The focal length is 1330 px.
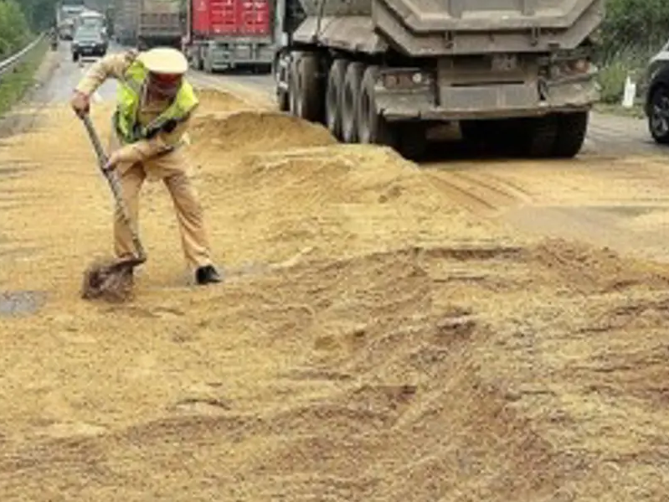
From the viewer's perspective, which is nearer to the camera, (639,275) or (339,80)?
(639,275)

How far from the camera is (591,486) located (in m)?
3.75

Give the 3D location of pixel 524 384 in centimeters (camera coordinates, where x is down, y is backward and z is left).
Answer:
(46, -462, -65)

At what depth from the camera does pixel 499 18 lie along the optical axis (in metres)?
14.1

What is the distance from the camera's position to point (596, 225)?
990cm

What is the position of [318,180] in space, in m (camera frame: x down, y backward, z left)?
(-0.60, -11.28, 0.14)

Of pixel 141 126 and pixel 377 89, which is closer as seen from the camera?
pixel 141 126

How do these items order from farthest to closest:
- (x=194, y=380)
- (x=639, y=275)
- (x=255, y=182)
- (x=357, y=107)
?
1. (x=357, y=107)
2. (x=255, y=182)
3. (x=639, y=275)
4. (x=194, y=380)

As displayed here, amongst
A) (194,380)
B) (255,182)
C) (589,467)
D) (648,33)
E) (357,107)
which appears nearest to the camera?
(589,467)

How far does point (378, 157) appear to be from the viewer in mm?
12122

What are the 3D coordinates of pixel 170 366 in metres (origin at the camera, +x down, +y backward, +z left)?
(0.50, -5.67, 0.70)

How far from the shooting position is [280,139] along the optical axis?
16236 millimetres

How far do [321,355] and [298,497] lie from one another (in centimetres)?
168

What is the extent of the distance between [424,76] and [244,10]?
30.8 meters

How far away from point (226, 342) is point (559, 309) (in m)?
1.56

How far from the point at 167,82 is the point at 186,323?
5.53 feet

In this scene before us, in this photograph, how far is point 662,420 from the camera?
425 cm

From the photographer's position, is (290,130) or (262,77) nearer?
(290,130)

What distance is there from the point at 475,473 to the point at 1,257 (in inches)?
210

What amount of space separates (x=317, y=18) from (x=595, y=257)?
11067mm

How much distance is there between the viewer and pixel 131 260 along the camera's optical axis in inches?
286

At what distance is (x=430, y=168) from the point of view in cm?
1372

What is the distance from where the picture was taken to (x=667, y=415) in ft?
14.1
